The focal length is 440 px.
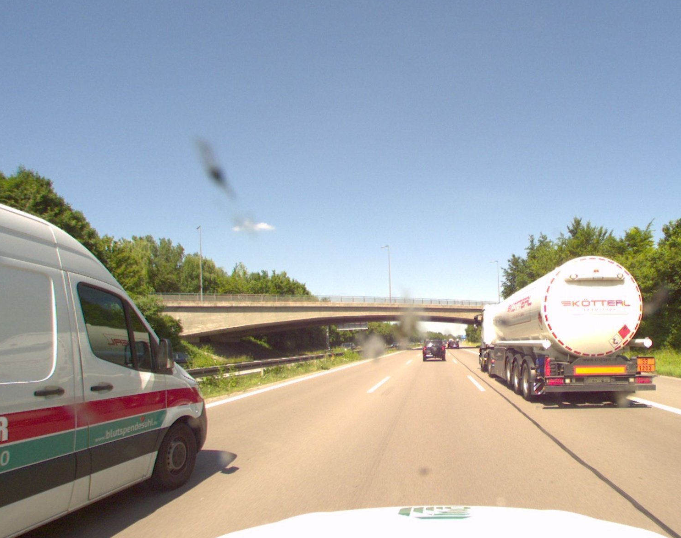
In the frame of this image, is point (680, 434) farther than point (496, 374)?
No

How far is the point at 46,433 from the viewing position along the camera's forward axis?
3.54m

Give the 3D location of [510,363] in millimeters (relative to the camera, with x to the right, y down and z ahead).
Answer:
(5183, 2751, 12541)

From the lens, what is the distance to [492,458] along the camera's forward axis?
17.2 feet

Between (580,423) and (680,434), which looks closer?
(680,434)

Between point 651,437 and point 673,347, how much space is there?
21502 mm

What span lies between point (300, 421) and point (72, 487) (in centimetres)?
535

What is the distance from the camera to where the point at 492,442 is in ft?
19.9

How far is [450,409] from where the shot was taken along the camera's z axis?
928 centimetres

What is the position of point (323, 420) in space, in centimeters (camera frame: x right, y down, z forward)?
(-29, 297, 874)

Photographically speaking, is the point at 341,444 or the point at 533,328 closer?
the point at 341,444

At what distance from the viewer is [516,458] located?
17.0ft

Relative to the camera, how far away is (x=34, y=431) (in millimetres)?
3443

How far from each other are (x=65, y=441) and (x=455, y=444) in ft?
14.9

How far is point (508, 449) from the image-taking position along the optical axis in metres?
5.54

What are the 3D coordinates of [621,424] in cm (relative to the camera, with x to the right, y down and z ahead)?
(502, 268, 686)

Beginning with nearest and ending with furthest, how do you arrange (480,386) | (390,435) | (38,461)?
(38,461) → (390,435) → (480,386)

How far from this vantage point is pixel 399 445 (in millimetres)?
6141

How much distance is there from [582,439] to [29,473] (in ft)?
21.0

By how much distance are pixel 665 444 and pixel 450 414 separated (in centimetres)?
412

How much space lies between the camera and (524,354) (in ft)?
38.9

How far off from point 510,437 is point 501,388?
720cm

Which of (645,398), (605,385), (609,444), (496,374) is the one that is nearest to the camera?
(609,444)
